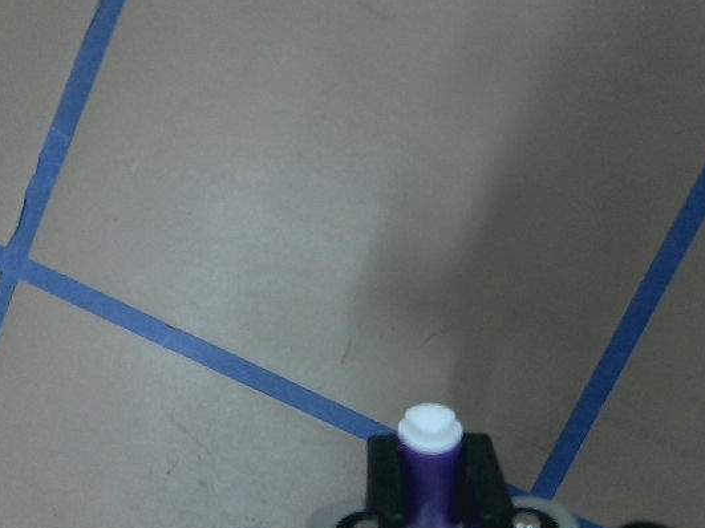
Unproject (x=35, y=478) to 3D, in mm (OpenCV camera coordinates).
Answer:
(-140, 94, 279)

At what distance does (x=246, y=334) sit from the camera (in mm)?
259

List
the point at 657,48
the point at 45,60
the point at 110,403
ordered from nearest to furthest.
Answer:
the point at 657,48
the point at 45,60
the point at 110,403

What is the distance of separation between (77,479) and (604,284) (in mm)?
240

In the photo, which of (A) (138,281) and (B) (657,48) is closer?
(B) (657,48)

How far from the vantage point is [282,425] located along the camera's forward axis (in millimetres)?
264

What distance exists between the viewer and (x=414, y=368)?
25.4cm

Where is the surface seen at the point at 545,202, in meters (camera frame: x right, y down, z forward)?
(0.076, -0.024, 0.238)

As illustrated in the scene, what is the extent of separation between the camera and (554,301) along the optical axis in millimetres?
244

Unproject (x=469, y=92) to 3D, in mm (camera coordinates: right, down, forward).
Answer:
(45, -66, 234)

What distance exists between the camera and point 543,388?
0.251 metres

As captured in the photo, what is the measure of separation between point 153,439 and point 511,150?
0.193 meters

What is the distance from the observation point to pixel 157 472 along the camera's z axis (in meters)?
0.273

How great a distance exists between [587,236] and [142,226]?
179 millimetres

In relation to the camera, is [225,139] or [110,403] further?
[110,403]

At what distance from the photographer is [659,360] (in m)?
0.244

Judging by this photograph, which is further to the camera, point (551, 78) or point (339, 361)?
point (339, 361)

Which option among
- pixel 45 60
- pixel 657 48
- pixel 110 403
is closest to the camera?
pixel 657 48

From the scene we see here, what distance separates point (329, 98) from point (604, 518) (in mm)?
208

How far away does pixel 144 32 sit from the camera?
0.797ft

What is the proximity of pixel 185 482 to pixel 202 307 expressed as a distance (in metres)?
0.079

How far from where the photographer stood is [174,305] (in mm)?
260

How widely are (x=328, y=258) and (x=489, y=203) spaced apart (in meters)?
0.068
